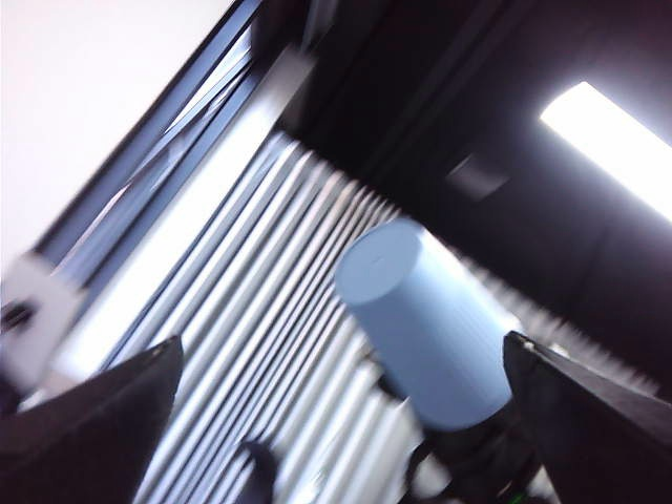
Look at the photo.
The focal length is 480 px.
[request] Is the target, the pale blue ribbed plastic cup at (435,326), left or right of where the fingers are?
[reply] right
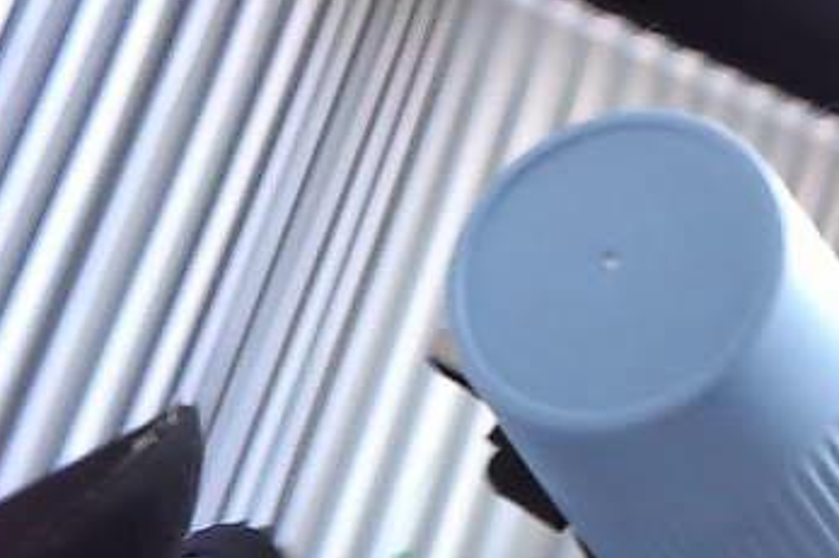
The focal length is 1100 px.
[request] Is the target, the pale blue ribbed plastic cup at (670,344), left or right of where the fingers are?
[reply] right
